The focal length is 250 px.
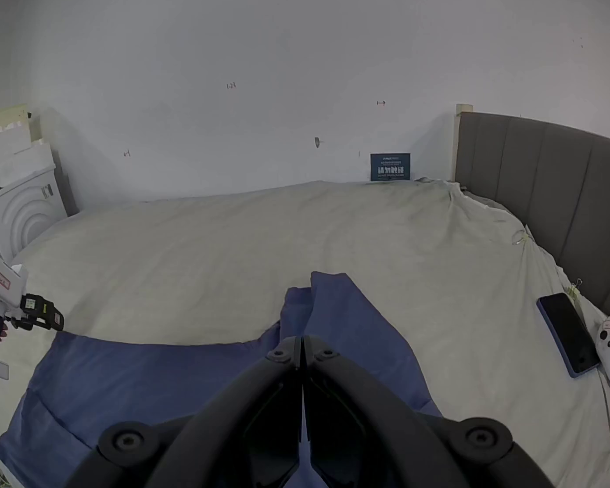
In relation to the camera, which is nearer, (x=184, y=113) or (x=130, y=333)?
(x=130, y=333)

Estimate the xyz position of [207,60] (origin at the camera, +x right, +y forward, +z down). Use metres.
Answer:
(-0.413, 0.806, -0.764)

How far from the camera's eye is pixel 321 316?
0.363 m

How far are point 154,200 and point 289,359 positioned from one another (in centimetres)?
123.1

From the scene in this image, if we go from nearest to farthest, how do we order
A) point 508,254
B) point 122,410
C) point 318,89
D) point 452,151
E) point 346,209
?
1. point 122,410
2. point 508,254
3. point 346,209
4. point 318,89
5. point 452,151

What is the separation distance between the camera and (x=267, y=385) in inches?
2.73

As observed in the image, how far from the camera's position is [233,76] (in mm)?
843

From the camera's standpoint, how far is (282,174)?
104.3 centimetres

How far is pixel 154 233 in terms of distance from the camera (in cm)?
70.4

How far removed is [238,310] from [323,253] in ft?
0.726

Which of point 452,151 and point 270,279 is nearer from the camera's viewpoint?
point 270,279

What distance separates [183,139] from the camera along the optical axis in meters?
0.984

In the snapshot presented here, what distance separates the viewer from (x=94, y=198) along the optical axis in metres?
1.169

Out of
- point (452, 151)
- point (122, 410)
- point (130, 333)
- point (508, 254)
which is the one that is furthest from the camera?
point (452, 151)

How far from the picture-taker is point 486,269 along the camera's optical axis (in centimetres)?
40.1

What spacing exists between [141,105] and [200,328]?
113.5cm

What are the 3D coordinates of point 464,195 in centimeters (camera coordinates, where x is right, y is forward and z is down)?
(51.9, 69.7, -15.4)

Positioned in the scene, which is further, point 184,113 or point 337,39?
point 184,113

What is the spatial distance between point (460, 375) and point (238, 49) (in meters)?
1.189

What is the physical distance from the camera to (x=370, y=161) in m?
0.985

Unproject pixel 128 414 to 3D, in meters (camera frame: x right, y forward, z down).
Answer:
(-0.235, 0.227, 0.232)

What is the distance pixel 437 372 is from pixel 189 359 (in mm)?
339

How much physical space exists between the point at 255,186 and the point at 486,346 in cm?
101.6
